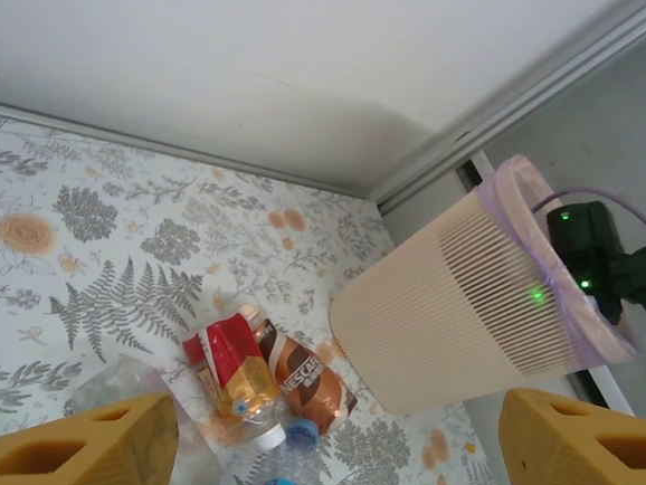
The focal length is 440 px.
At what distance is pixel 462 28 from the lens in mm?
622

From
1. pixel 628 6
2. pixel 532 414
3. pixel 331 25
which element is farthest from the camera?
pixel 628 6

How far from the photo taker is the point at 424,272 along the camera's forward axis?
1.677 ft

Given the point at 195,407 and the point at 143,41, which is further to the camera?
the point at 143,41

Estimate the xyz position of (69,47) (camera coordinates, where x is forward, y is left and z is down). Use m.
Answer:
(0.449, 0.257, -0.198)

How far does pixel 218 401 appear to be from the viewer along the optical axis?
404mm

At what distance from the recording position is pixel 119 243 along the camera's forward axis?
17.41 inches

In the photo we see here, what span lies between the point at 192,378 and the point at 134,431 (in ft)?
1.23

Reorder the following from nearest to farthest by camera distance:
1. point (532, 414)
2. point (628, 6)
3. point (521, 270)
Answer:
1. point (532, 414)
2. point (521, 270)
3. point (628, 6)

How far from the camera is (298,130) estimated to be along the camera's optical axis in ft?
2.30

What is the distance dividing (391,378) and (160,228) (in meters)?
0.34

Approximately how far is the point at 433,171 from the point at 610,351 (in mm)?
516

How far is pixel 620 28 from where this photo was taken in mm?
671

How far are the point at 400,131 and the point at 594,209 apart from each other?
0.39 m

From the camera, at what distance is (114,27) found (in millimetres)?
448

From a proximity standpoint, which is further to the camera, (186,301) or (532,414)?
(186,301)

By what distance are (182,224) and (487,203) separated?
34.0cm

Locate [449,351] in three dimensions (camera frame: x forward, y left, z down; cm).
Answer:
(51.0, -14.9, 12.8)

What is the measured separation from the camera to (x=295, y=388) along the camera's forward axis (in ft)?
1.49

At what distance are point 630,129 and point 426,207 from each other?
0.36m

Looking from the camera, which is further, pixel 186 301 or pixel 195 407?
pixel 186 301

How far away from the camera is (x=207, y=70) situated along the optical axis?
0.54m

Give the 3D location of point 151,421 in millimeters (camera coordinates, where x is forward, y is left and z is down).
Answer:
(83, 32, 34)
